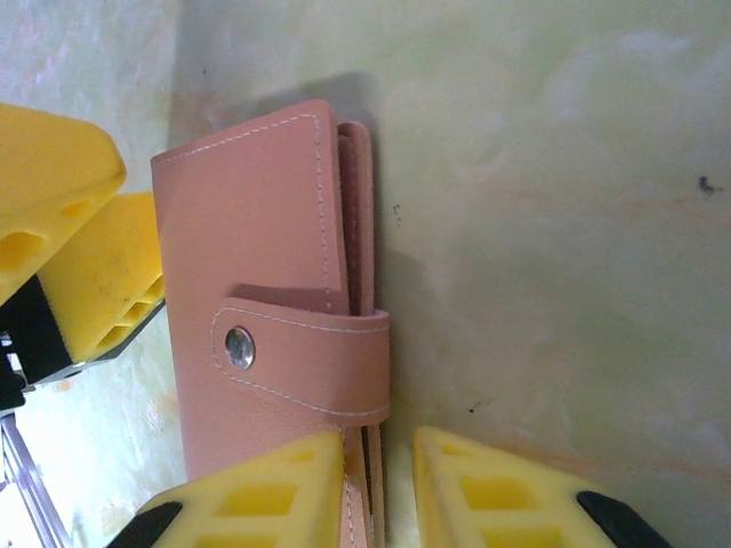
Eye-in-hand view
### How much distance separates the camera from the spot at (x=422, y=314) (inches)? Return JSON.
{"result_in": 3.7}

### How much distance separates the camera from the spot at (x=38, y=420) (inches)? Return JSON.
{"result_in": 14.5}

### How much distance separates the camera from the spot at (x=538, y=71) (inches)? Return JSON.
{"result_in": 2.8}

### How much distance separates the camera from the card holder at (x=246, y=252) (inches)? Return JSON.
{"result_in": 4.1}

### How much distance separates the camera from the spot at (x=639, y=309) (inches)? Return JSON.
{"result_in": 2.6}

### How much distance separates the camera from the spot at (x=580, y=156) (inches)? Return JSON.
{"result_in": 2.7}

